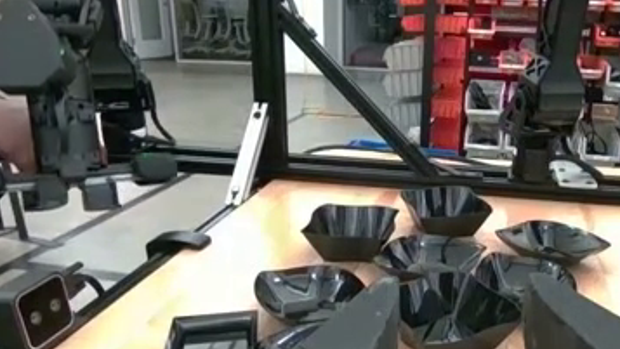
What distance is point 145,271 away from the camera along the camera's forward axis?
1.828ft

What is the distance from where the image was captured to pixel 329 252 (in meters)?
0.556

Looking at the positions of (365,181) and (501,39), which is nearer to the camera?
(365,181)

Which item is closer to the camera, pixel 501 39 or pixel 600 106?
pixel 600 106

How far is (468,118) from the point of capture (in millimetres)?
2846

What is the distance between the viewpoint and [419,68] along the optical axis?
3096 millimetres

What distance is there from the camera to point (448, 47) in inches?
116.43

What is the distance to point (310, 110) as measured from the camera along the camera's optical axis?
12.753 ft

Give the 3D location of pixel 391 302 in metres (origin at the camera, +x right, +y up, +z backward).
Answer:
(0.013, -0.021, -0.090)

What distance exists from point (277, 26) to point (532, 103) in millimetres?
347

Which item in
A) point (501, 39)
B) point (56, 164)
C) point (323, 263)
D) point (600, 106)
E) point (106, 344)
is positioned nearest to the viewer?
point (106, 344)

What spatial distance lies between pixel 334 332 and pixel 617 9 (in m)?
2.296

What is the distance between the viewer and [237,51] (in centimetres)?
526.2

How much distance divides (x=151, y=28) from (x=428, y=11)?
10.475ft

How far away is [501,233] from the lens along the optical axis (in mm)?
580

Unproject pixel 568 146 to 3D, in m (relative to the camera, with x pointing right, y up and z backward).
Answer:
(0.353, 0.039, -0.734)

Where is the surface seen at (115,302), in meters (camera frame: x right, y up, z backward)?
(-0.160, -0.109, -0.504)

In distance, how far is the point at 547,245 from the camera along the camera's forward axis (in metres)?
0.541

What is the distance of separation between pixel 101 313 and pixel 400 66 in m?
2.872

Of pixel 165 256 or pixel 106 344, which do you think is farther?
pixel 165 256

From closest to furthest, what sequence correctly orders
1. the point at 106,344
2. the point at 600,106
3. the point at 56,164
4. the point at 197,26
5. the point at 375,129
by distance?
the point at 106,344 < the point at 56,164 < the point at 375,129 < the point at 600,106 < the point at 197,26

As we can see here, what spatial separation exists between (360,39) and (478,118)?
241.4 cm

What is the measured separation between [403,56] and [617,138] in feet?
4.297
